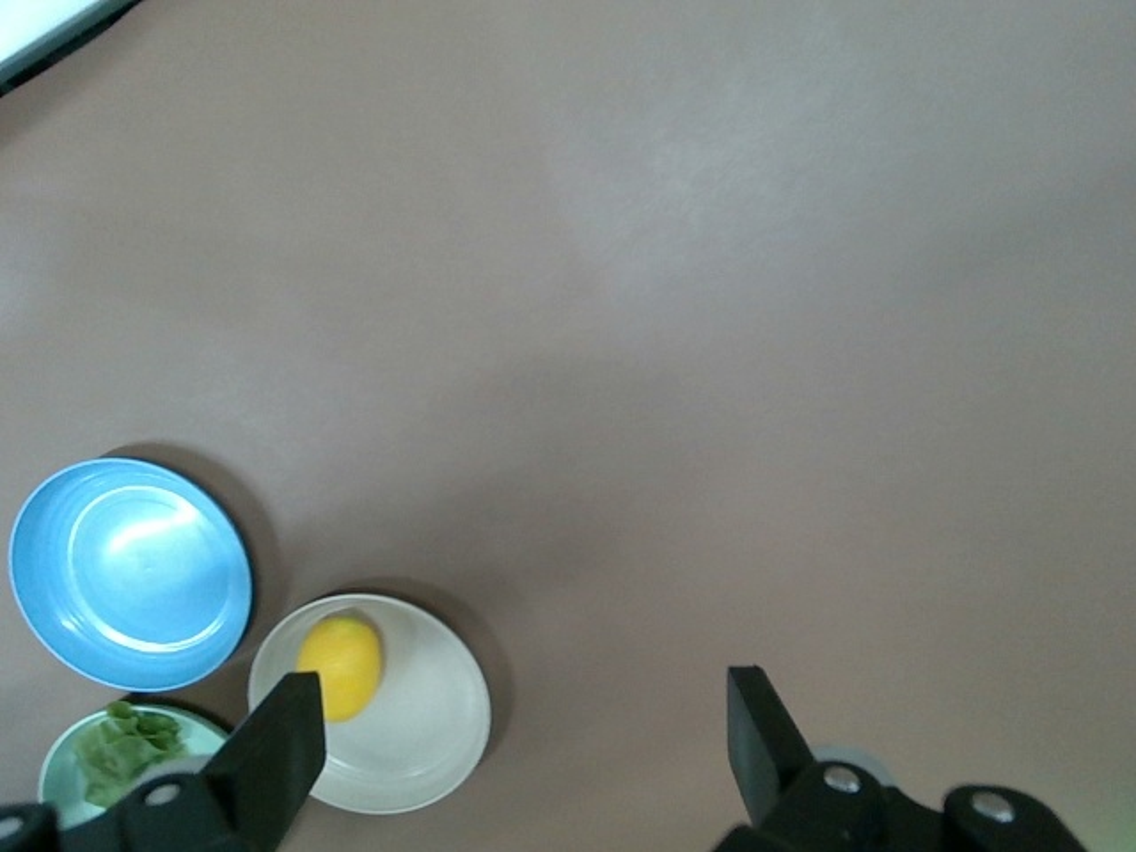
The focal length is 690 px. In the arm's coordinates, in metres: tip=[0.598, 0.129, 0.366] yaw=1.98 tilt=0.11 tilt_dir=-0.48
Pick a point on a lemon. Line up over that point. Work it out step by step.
Lemon: pixel (339, 666)
Spot straight below the gripper: (595, 419)
Error right in the image ≈ -0.188 m
Error up in the image ≈ -0.177 m
Image right, in the arm's axes = (cos(yaw), sin(yaw)) = (cos(1.98), sin(1.98)) = (-0.398, 0.917)
Image up, in the arm's axes = (-sin(yaw), cos(yaw)) = (-0.917, -0.398)
Move = error right * image right + error up * image up = -0.188 * (-0.398, 0.917) + (-0.177) * (-0.917, -0.398) = (0.237, -0.102) m
Goal = tip + move = (0.598, 0.129) + (0.237, -0.102) = (0.835, 0.027) m
Length of the move = sqrt(0.237^2 + (-0.102)^2) = 0.258 m
Lined up already (within 0.02 m)? 0.258 >= 0.02, so no
